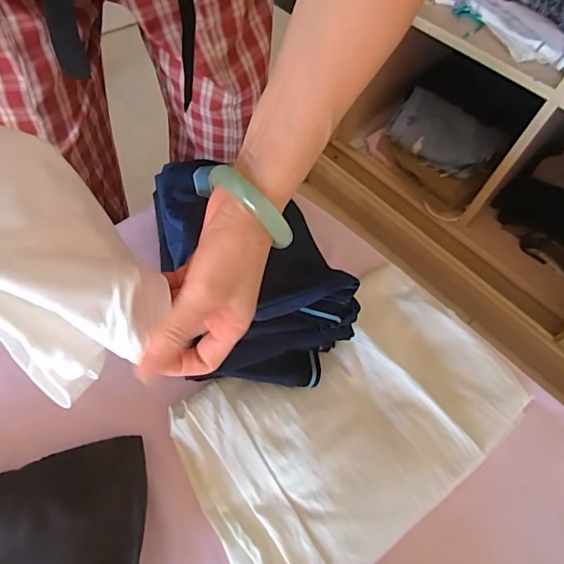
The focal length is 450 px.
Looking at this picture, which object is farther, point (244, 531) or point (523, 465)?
point (523, 465)

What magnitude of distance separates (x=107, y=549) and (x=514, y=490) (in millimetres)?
368

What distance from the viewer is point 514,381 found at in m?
0.49

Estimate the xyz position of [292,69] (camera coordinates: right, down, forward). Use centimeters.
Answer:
(0.5, -13.3, 27.1)

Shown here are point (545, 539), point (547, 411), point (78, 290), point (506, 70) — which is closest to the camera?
point (78, 290)

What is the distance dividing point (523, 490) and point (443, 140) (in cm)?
79.0

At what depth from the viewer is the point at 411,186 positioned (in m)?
1.08

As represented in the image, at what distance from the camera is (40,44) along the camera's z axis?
42.8 cm

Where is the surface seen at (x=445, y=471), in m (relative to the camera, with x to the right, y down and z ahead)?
(0.134, 0.158, 0.423)

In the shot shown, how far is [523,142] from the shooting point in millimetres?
864

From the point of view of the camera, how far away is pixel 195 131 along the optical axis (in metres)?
0.65

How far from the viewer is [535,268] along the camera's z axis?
1.03m

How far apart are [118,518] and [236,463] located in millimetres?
100

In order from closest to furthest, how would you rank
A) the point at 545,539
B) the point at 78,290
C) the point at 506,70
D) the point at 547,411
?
1. the point at 78,290
2. the point at 545,539
3. the point at 547,411
4. the point at 506,70

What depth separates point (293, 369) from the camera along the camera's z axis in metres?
0.43

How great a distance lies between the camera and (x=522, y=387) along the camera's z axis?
492 mm

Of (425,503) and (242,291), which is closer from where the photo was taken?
(242,291)

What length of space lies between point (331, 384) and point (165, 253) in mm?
220

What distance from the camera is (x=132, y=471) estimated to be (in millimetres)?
365

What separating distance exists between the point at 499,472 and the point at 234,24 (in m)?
0.55

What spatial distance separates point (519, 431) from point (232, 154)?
50.5 centimetres

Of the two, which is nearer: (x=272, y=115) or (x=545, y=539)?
(x=272, y=115)

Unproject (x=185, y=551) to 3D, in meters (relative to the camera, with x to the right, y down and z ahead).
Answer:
(-0.081, 0.212, 0.377)
